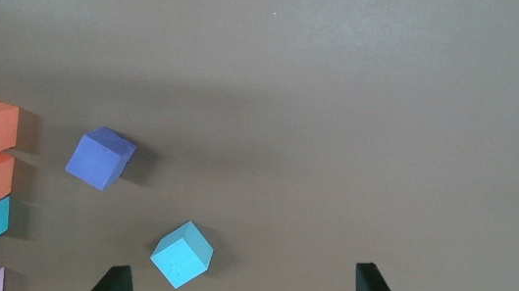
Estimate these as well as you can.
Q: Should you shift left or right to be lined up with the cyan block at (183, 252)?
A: left
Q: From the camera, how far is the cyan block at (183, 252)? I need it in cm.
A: approximately 54.0 centimetres
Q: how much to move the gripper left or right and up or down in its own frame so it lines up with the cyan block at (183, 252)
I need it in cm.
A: left by 10.9 centimetres and down by 15.6 centimetres
